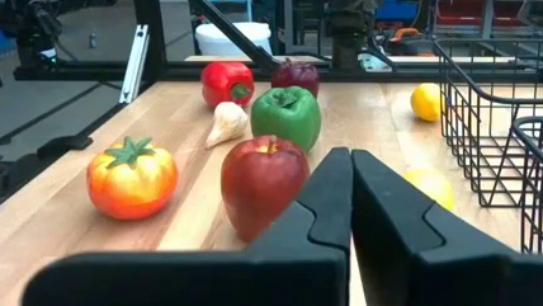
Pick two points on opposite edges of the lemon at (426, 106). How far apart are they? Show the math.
Actual size ≈ 5.1 cm
Endpoints: (426, 84), (426, 119)
Size in the image = 119 - 84 = 35 px
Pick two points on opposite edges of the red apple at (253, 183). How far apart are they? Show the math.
Actual size ≈ 7.8 cm
Endpoints: (226, 211), (294, 143)
Size in the image = sqrt((294 - 226)^2 + (211 - 143)^2) = 96 px
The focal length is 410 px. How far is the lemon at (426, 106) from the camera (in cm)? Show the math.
Distance from the camera = focal length * actual size / size in the image = 410 * 5.1 / 35 = 59.7 cm
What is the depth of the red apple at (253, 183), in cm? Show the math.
Distance from the camera = focal length * actual size / size in the image = 410 * 7.8 / 96 = 33.3 cm
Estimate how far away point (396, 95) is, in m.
0.697
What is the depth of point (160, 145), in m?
0.528
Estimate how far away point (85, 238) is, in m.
0.361
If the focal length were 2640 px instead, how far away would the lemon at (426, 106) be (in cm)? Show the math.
Distance from the camera = focal length * actual size / size in the image = 2640 * 5.1 / 35 = 384.7 cm
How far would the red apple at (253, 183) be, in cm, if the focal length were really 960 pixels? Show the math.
Distance from the camera = focal length * actual size / size in the image = 960 * 7.8 / 96 = 78.0 cm
